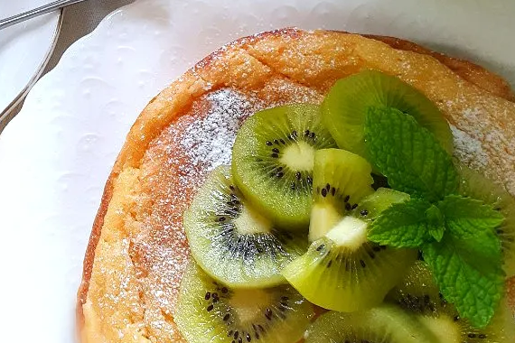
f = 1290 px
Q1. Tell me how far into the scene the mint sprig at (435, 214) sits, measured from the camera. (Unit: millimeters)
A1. 383

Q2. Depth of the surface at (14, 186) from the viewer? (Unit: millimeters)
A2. 423

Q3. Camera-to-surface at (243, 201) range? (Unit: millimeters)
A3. 410

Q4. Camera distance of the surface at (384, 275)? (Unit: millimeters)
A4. 388

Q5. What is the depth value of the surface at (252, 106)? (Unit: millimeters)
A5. 425

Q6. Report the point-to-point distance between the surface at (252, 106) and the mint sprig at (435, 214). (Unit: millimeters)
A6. 74

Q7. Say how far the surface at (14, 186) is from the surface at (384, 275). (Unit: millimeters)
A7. 124

